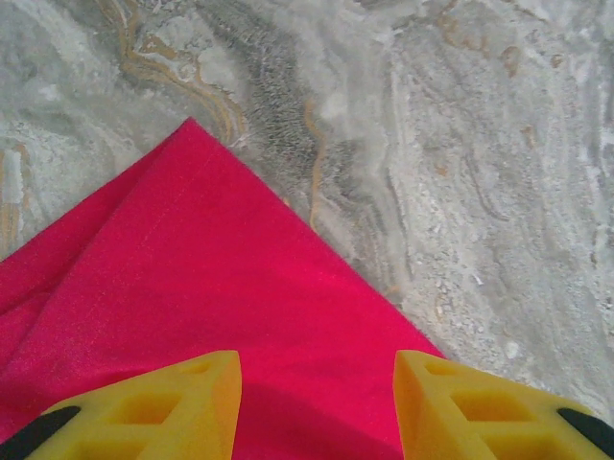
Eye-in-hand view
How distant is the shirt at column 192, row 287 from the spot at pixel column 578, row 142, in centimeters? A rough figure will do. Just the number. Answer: 23
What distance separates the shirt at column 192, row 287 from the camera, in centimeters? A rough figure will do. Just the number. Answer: 15
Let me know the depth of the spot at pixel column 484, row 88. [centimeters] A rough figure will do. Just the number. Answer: 20
